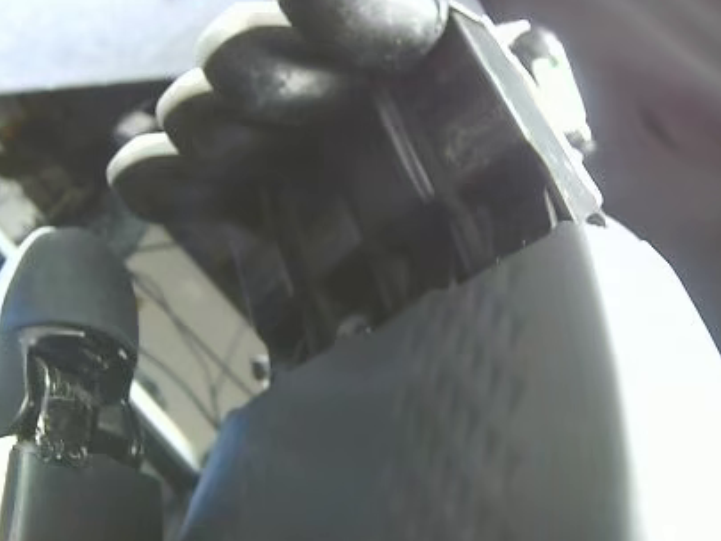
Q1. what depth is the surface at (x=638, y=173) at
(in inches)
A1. 29.5 in

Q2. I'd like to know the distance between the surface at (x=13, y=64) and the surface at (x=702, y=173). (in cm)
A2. 72.8 cm

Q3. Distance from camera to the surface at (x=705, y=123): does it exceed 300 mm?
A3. Yes

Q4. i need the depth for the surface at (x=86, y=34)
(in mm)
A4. 378 mm

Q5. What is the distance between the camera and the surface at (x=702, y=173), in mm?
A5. 717 mm

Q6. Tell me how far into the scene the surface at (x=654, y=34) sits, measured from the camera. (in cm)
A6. 65.5 cm

